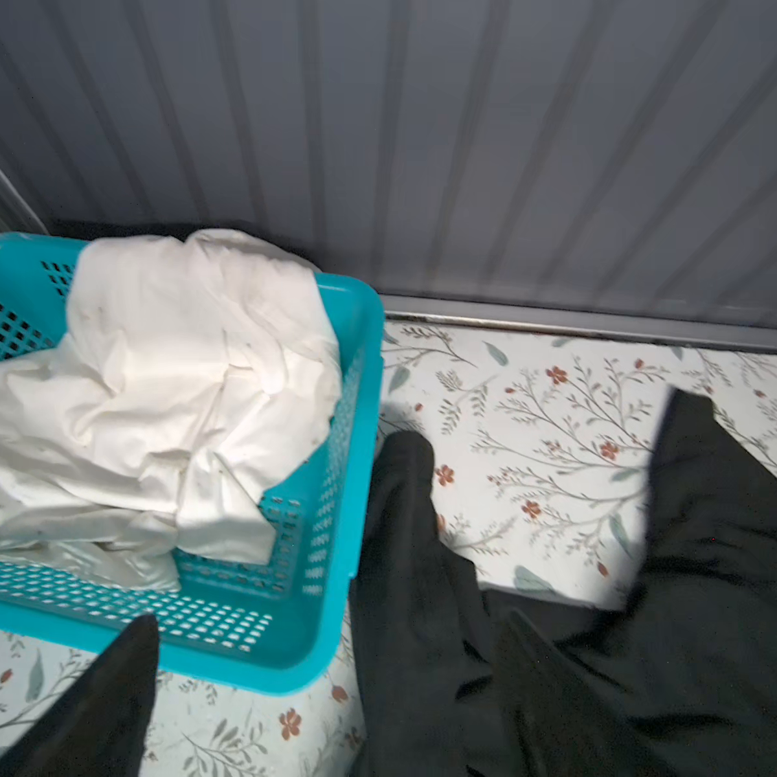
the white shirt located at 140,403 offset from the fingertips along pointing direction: 11.8 in.
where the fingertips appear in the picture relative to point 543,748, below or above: Above.
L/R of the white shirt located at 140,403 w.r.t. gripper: Left.
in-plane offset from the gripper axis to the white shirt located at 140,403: Left by 6.6 in, down by 4.2 in.
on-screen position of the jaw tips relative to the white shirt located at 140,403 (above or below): Below.
